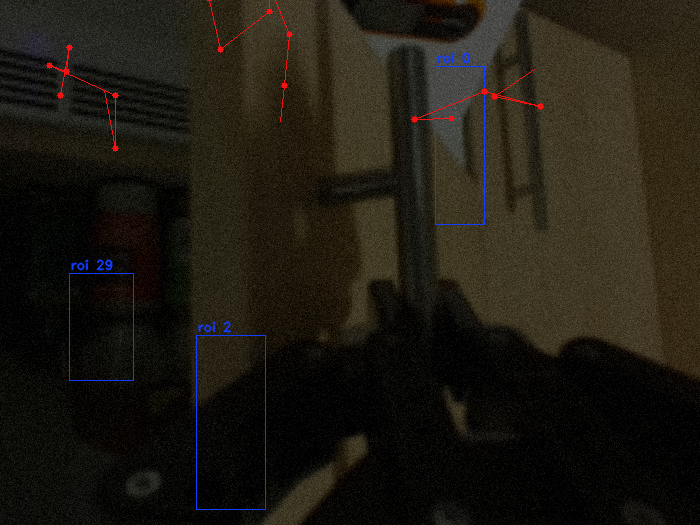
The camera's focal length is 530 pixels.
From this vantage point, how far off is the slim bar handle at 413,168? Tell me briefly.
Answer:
It's about 15.6 centimetres away.
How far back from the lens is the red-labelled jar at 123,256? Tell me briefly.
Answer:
Approximately 33.5 centimetres.
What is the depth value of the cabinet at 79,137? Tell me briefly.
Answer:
Roughly 30.8 centimetres.
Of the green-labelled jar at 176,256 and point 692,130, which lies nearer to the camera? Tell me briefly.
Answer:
The green-labelled jar at 176,256 sits closer.
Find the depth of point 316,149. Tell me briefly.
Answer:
I'd say 17.4 centimetres.
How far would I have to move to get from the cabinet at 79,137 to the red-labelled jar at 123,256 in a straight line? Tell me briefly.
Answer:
Somewhere around 7.7 centimetres.
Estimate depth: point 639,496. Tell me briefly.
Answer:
I'd say 7.4 centimetres.
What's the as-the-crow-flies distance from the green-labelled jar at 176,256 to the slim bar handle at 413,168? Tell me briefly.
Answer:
They're about 26.0 centimetres apart.
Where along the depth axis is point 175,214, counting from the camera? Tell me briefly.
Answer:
Close to 37.6 centimetres.
